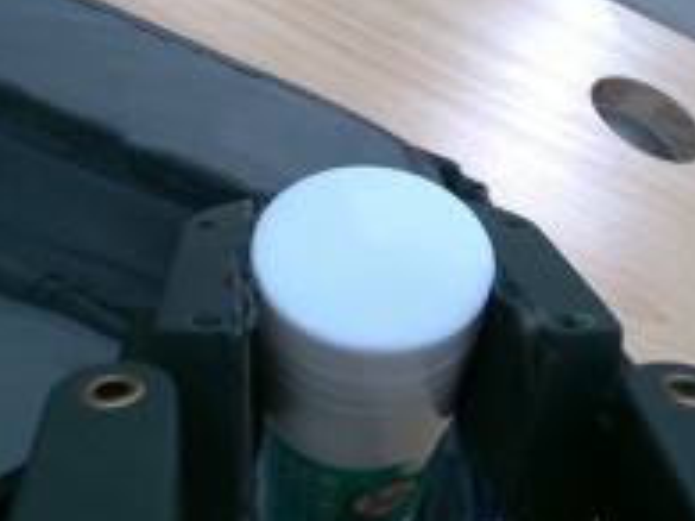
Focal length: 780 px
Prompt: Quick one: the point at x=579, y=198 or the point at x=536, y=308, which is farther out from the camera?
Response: the point at x=579, y=198

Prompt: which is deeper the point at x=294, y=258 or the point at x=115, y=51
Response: the point at x=115, y=51

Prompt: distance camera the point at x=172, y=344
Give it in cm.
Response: 7.4 cm

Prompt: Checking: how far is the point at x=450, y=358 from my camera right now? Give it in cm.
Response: 8.5 cm

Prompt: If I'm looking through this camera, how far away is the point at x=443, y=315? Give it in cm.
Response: 8.3 cm

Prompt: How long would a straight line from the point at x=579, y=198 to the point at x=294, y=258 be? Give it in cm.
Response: 20.0 cm

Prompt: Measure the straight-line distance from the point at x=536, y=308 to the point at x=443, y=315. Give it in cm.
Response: 1.0 cm

